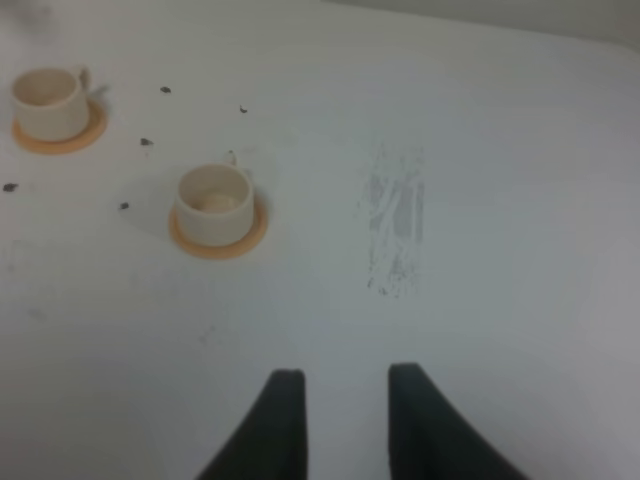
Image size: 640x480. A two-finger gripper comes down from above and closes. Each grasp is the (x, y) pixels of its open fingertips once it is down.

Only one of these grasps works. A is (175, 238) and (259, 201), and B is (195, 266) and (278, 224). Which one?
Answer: A

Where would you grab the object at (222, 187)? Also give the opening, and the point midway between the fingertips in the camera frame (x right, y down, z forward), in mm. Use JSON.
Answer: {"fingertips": [[162, 219], [268, 212]], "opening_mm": 78, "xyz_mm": [-80, -19, 459]}

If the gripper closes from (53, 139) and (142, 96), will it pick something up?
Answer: No

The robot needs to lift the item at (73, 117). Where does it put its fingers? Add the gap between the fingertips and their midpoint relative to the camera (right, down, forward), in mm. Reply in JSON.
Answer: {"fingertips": [[3, 123], [102, 103]], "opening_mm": 78, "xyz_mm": [-222, -106, 510]}

